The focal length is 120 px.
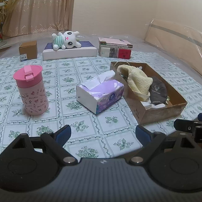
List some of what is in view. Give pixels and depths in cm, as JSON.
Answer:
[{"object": "cardboard box", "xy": [143, 115], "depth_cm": 31.9}, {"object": "purple tissue pack", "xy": [102, 95], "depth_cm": 33.7}, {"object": "yellow towel", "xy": [137, 81], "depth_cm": 39.4}, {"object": "white plush bunny", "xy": [66, 39], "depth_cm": 63.4}, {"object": "dark grey mask", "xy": [157, 92], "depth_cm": 39.6}, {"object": "pink tumbler", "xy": [32, 91], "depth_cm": 28.2}]

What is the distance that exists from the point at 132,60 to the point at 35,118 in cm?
72.7

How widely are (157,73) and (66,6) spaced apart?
6.720 feet

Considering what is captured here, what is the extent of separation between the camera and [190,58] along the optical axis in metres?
1.02

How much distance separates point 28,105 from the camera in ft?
1.00

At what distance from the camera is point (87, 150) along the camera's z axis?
0.895 feet

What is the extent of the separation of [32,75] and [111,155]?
28.5 centimetres

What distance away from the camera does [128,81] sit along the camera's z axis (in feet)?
1.40

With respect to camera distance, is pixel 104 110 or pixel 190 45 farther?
pixel 190 45

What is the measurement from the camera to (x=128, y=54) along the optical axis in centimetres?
78.2

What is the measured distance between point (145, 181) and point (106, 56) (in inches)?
32.18

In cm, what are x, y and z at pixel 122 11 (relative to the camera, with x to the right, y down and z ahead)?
(31.0, -131.5, 131.2)

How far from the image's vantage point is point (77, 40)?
71.2 cm

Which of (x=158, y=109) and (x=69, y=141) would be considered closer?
(x=69, y=141)

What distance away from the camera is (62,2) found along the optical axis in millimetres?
1433

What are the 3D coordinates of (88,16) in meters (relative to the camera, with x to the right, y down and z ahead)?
(-0.173, -1.133, 1.253)

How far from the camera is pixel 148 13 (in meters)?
1.39

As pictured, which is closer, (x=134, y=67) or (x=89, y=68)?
(x=134, y=67)
